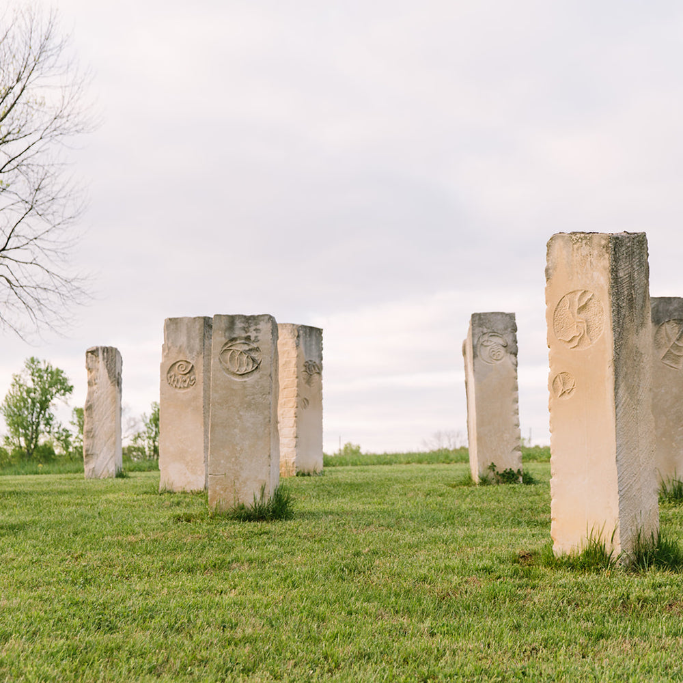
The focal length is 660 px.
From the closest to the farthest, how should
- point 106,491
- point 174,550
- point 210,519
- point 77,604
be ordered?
point 77,604 < point 174,550 < point 210,519 < point 106,491

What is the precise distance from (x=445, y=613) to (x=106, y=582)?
2375mm

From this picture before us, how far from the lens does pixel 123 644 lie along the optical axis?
351 centimetres

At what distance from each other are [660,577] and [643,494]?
562 mm

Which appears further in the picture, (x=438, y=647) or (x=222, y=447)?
(x=222, y=447)

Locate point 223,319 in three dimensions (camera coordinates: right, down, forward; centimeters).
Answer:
(-124, -23, 702)

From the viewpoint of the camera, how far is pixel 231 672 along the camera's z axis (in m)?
3.19

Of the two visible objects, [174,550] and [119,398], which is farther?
[119,398]

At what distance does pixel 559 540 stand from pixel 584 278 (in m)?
1.94

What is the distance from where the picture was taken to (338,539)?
5840 millimetres

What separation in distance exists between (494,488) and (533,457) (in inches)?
283

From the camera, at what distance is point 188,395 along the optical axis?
9922 millimetres

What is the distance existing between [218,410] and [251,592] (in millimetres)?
2733

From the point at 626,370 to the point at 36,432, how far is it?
2241cm

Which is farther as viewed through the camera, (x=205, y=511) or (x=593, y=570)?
(x=205, y=511)

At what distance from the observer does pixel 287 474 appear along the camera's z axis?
43.2 ft

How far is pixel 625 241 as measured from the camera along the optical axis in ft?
15.8

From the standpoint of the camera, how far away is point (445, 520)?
23.0 ft

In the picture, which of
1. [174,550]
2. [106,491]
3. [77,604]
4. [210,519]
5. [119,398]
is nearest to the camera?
[77,604]

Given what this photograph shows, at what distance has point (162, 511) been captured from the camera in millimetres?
7648

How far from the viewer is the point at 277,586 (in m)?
4.48

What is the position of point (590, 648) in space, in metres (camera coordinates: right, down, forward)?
(1.32, 1.63, 3.52)

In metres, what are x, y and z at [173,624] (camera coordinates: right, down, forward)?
(-0.96, 1.62, 3.80)
